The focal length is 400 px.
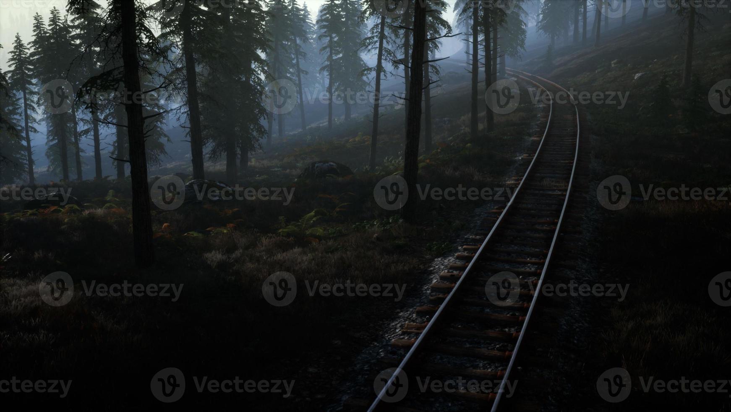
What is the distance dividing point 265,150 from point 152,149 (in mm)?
13970

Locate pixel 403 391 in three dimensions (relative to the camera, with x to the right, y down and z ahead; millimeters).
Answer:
(512, 2469, 5340)

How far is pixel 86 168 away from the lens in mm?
65375

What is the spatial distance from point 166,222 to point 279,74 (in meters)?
35.8

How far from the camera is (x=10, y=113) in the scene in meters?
36.8

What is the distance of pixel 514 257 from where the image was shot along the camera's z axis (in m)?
9.24

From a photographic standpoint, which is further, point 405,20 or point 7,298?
point 405,20

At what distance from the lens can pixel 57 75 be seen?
98.6ft

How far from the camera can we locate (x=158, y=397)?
523 cm

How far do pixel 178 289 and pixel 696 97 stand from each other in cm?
2552

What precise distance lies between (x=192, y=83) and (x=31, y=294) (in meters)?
13.6

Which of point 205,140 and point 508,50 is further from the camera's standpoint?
point 508,50

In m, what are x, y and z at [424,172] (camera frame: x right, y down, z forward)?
(2.54, -1.46, 17.36)

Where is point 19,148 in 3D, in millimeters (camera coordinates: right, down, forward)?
(-33874, -5642, 39188)

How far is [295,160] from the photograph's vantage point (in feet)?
112

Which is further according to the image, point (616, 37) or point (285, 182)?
point (616, 37)

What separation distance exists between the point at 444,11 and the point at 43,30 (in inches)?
1199

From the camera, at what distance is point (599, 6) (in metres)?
58.2

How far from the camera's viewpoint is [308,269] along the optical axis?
935 cm

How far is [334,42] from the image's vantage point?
150 ft

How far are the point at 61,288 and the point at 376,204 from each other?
9.39 metres

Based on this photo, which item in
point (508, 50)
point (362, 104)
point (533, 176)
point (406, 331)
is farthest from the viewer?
point (362, 104)

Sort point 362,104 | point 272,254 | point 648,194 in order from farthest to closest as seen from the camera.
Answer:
point 362,104 → point 648,194 → point 272,254
